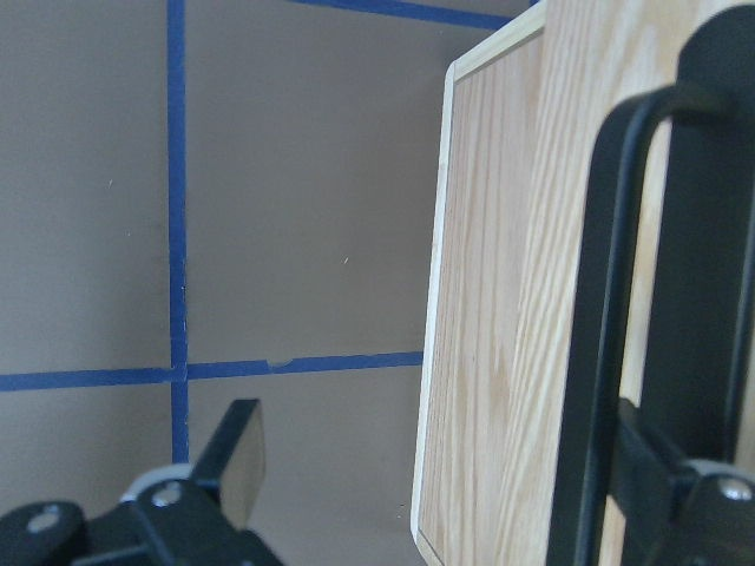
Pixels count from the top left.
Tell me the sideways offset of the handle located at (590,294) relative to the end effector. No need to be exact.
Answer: 4 centimeters right
